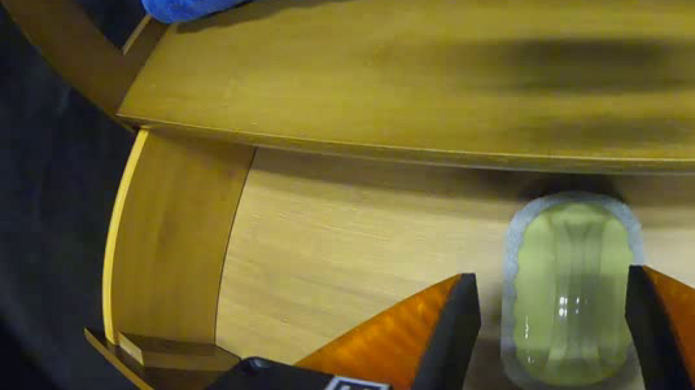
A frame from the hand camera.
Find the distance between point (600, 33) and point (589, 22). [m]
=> 0.008
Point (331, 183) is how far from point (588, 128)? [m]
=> 0.197
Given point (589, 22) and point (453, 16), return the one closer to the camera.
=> point (589, 22)
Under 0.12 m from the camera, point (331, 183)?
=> no
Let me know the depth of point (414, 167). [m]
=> 0.271
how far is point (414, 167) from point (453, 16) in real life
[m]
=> 0.130
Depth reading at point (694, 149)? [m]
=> 0.098
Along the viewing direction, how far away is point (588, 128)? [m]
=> 0.118
